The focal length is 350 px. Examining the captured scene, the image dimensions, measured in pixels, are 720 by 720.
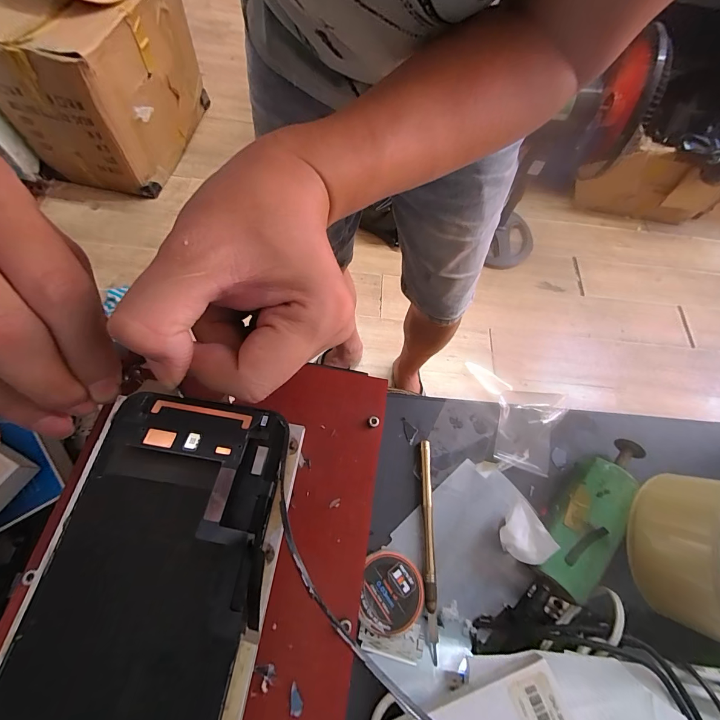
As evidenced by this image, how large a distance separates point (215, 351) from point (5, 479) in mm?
170

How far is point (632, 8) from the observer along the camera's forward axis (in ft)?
0.711

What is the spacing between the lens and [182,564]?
12.3 centimetres

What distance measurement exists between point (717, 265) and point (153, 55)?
7.619 ft

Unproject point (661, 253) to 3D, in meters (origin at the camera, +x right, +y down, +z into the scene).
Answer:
(1.279, -0.451, 1.476)

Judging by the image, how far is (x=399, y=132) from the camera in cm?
19.8

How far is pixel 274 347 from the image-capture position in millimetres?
140

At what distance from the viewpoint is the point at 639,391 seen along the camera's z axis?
121.2 cm

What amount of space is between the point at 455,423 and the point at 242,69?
7.341 feet

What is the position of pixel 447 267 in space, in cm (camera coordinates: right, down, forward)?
(14.3, -15.1, 57.0)

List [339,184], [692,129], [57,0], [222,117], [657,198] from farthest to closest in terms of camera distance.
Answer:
1. [222,117]
2. [657,198]
3. [692,129]
4. [57,0]
5. [339,184]

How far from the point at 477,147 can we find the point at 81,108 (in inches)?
53.46

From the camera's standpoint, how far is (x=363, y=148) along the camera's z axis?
188mm

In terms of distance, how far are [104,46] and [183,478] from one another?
4.751 feet

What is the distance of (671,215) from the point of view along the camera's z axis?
1502mm

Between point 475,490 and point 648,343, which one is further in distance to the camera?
point 648,343

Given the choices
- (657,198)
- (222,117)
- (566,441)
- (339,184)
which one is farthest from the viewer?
(222,117)

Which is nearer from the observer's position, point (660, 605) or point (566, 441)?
point (660, 605)

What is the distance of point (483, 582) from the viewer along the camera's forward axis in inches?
9.68

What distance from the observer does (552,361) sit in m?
1.229

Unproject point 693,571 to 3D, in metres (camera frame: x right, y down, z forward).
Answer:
(0.196, 0.124, 0.205)

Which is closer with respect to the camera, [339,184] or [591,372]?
[339,184]

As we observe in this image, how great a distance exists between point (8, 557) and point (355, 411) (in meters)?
0.254
